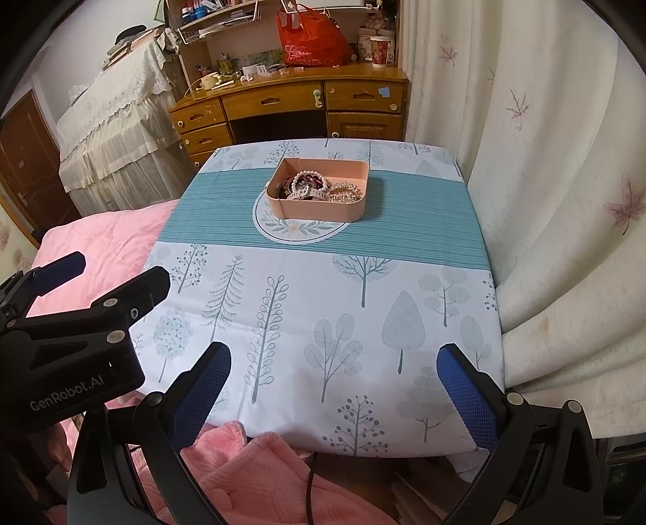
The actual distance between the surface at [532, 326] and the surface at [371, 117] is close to 104 centimetres.
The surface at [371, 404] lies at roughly 27 centimetres from the camera.
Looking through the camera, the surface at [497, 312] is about 32 centimetres away.
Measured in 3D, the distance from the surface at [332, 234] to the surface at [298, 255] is 7 centimetres.
